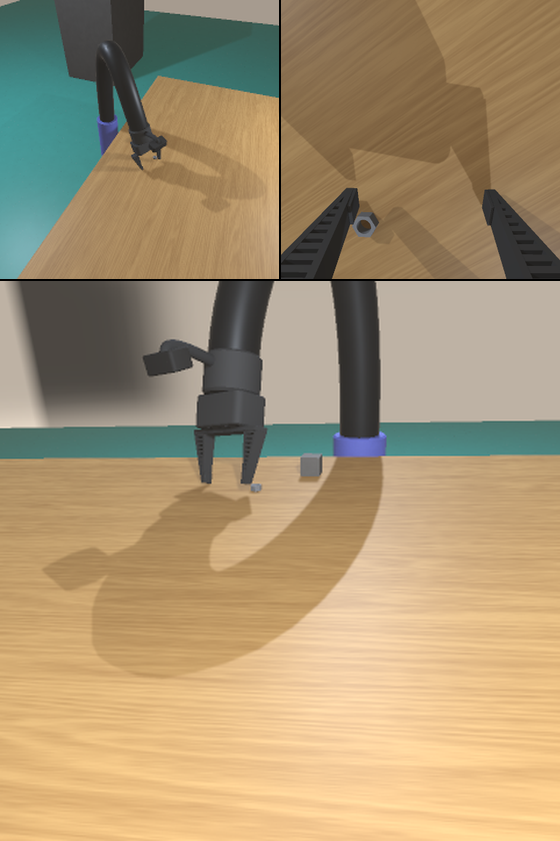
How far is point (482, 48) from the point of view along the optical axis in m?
0.135

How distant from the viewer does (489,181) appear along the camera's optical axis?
0.471ft

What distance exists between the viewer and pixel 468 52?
0.136m

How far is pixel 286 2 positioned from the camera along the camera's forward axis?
0.148 m

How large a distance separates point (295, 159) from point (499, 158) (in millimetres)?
124

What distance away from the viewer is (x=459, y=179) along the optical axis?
14.6 cm

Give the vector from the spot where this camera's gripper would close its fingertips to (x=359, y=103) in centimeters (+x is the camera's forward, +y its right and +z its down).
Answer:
(0.6, -3.6, -5.4)

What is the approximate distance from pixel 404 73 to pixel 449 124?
0.125 feet

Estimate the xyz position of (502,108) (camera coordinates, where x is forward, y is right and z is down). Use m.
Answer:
(0.137, 0.045, -0.017)

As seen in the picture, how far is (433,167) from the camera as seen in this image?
14.8 centimetres

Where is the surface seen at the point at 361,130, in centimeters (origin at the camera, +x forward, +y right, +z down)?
(15.1, -3.5, -0.5)

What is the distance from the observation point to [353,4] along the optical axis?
0.466ft

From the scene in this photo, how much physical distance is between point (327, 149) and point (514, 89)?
11.4cm

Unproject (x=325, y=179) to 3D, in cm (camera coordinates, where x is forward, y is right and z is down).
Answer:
(15.9, -5.9, 2.5)

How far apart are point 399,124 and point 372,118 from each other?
16 mm

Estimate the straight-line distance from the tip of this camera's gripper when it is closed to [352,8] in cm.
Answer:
11.3

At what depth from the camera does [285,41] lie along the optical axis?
151 millimetres

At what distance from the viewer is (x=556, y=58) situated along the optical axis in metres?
0.130

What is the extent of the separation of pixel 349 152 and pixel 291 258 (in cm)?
6.8
